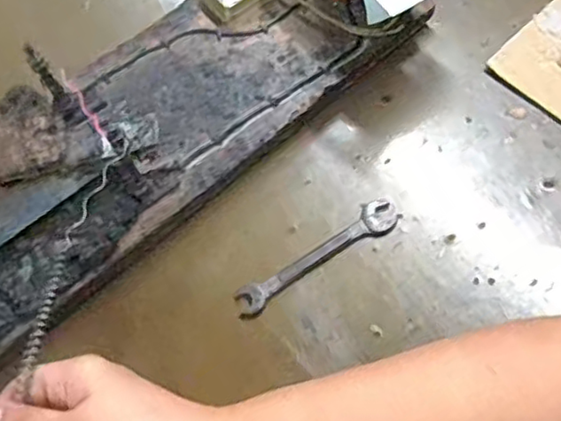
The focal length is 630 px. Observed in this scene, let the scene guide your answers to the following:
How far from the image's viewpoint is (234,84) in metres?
0.479

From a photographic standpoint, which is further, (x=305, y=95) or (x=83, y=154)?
(x=305, y=95)

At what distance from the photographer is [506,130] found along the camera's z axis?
1.545ft

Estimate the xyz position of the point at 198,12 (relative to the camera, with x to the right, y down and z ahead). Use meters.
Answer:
(-0.066, -0.162, 0.508)

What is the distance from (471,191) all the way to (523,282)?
7.3 cm

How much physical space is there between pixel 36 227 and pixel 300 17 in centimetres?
24.9

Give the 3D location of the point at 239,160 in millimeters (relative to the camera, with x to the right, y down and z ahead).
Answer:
(-28, -37, 458)

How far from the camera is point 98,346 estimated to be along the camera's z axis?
16.22 inches

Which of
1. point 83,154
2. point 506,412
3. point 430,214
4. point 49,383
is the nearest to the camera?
point 506,412

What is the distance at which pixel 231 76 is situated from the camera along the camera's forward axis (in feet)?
1.581

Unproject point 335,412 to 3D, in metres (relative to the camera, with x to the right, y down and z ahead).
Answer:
(0.026, 0.092, 0.304)

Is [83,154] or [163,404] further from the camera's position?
[83,154]

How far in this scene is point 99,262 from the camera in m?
0.421

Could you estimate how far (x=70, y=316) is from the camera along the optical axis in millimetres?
411

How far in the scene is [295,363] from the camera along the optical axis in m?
0.417

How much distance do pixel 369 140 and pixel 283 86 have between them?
0.253 feet

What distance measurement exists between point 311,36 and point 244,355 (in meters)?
0.244

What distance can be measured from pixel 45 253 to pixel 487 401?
0.921ft

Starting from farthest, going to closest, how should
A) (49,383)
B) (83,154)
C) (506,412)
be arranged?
1. (83,154)
2. (49,383)
3. (506,412)

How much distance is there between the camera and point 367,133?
48.0 centimetres

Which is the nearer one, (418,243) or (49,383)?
(49,383)

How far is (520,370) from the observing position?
30.1 centimetres
